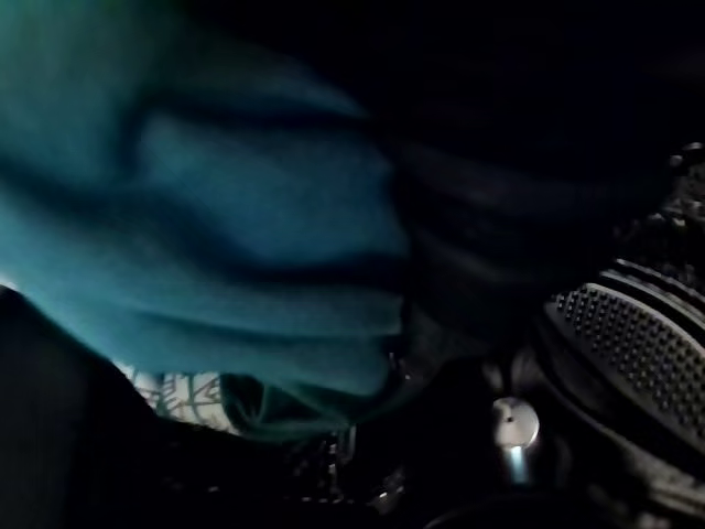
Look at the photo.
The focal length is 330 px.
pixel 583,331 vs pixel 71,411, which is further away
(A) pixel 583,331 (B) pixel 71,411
A
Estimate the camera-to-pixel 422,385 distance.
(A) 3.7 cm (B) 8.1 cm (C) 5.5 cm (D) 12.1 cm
B
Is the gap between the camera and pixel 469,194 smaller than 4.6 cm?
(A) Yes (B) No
B
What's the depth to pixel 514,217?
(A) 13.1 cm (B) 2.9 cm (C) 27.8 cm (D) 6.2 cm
D
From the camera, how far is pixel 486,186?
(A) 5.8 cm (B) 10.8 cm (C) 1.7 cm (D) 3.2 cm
A
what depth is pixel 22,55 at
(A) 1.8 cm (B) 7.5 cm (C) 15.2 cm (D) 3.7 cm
B
